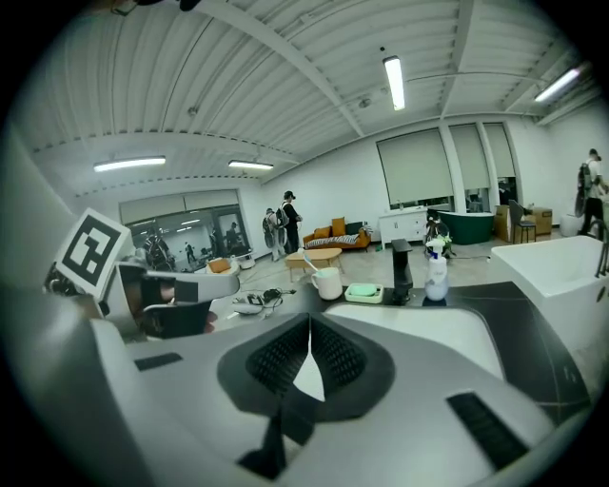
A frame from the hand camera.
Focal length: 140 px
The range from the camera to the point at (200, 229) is 3.665 meters.
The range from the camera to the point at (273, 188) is 4.954 meters.
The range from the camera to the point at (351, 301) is 0.441 meters.
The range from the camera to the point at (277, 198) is 4.970 meters.
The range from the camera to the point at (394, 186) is 3.069 meters.
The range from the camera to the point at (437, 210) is 2.598 meters.
